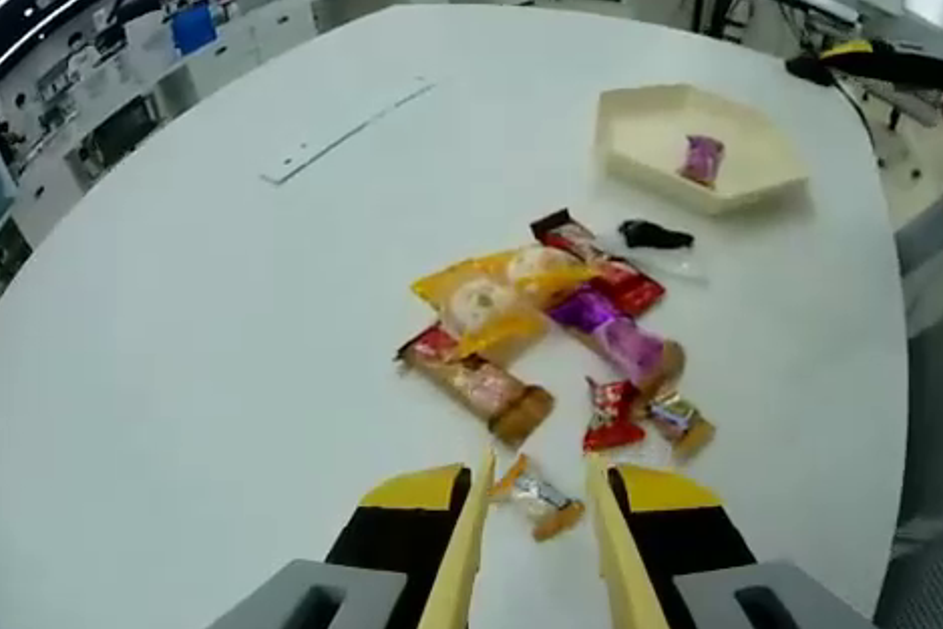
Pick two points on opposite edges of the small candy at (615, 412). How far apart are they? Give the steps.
Physical size ≈ 3.2 cm
Edges: (613, 447), (617, 382)
Size in pixels = sqrt((617 - 613)^2 + (447 - 382)^2) = 65 px
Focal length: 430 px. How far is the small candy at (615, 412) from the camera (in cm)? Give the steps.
Depth = focal length * physical size / size in pixels = 430 * 3.2 / 65 = 21.2 cm
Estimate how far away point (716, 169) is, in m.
0.345
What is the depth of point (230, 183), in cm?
39.1
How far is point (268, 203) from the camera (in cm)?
35.4
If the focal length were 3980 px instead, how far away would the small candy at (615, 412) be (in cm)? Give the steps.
Depth = focal length * physical size / size in pixels = 3980 * 3.2 / 65 = 195.9 cm
